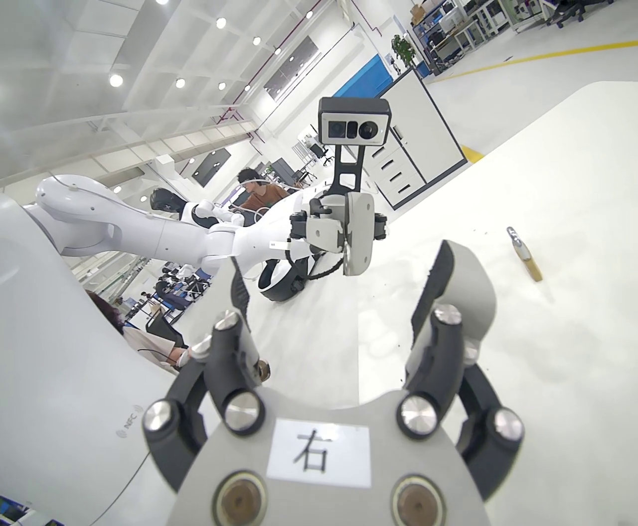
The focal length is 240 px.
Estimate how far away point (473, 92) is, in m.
3.355
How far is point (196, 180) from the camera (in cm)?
581.2
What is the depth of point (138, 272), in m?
4.618
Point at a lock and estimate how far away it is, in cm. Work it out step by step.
Pixel: (522, 254)
Edges: (508, 226), (540, 281)
Apparent size = sqrt((540 - 508)^2 + (281 - 226)^2) = 64 px
Actual size ≈ 6.9 cm
Depth = focal length * actual size / apparent size = 240 * 6.9 / 64 = 25.9 cm
